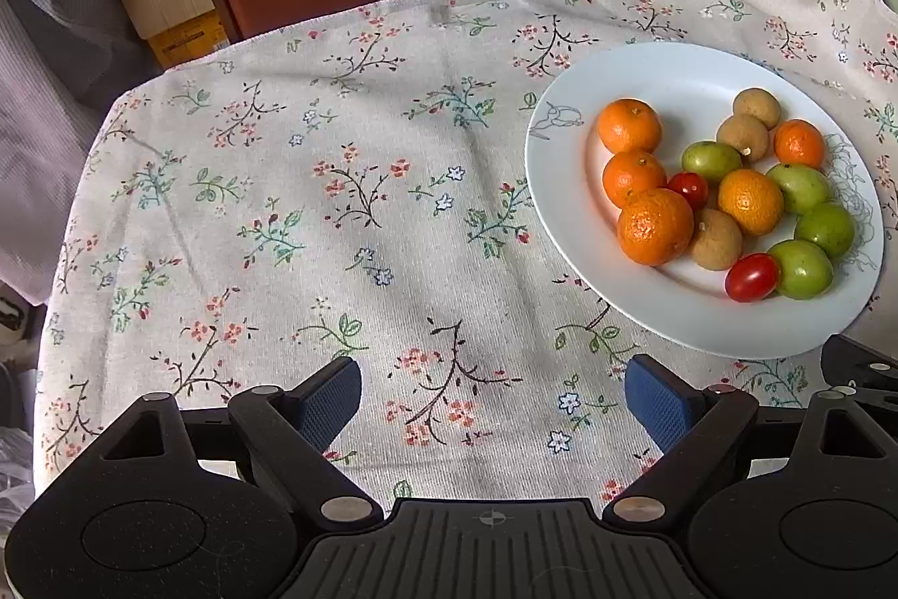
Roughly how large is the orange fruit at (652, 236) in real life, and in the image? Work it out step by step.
Physical size ≈ 3.3 cm
Edges: (643, 264), (668, 189)
Size in the image = √((668 − 643)² + (264 − 189)²) = 79 px
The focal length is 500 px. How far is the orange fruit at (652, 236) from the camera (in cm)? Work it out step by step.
Distance from the camera = focal length × physical size ÷ size in the image = 500 × 3.3 ÷ 79 = 20.9 cm
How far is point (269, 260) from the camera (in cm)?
23.0
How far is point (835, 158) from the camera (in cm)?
24.2
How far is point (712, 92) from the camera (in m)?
0.28
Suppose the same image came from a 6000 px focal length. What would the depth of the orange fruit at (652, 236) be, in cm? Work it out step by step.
Distance from the camera = focal length × physical size ÷ size in the image = 6000 × 3.3 ÷ 79 = 250.6 cm
